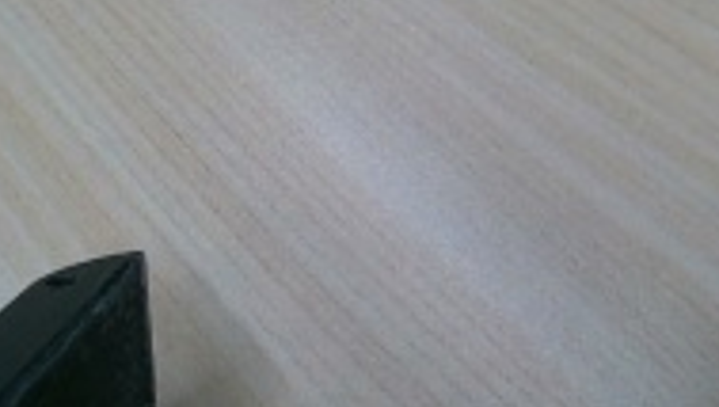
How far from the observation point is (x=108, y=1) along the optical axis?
142 millimetres

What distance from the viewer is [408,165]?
12.3 centimetres

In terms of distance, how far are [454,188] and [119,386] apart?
2.28 inches

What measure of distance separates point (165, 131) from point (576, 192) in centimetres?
6.2

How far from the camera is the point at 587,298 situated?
111mm

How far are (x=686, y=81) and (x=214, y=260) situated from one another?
78 millimetres

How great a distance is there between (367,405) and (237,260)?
0.090 ft

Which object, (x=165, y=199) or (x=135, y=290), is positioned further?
(x=165, y=199)

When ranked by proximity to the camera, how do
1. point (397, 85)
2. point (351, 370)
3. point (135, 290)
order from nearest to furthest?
point (135, 290), point (351, 370), point (397, 85)

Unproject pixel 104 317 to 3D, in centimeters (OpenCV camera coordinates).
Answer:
(-2.4, 1.1, 7.8)

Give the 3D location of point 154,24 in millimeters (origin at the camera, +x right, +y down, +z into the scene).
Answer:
(-34, -29, 139)

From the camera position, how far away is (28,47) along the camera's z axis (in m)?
0.137

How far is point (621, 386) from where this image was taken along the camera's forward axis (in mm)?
104

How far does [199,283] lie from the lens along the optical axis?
114 millimetres

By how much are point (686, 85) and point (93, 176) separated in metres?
0.092

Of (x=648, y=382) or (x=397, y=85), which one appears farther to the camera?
(x=397, y=85)

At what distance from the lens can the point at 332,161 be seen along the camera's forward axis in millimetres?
123

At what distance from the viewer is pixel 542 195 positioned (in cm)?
11.9

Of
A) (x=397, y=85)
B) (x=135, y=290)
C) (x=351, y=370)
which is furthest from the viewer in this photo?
(x=397, y=85)

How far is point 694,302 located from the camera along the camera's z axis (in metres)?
0.110

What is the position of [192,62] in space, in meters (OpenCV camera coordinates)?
(-0.026, -0.022, 0.134)

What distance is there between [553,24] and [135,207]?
72 mm

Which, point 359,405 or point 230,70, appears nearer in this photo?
point 359,405
